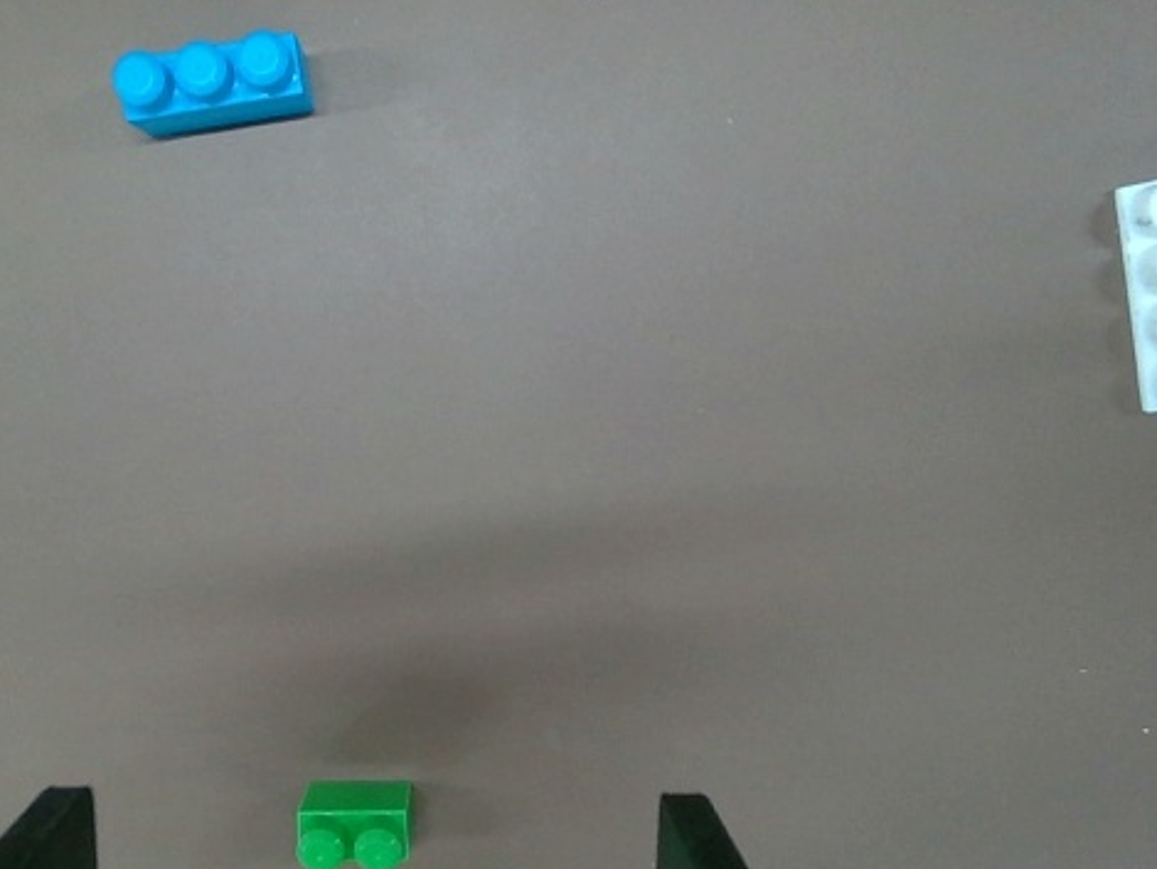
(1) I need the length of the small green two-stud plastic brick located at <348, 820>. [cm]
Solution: Maybe 6.2 centimeters.
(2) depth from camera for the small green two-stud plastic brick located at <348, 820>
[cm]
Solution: 53.4 centimeters or so.
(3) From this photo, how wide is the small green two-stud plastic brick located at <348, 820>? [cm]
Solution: 4.3 centimeters wide.
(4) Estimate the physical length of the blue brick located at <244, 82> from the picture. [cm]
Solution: I'd say 9.4 centimeters.
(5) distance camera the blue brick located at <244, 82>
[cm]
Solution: Roughly 48.3 centimeters from the viewpoint.
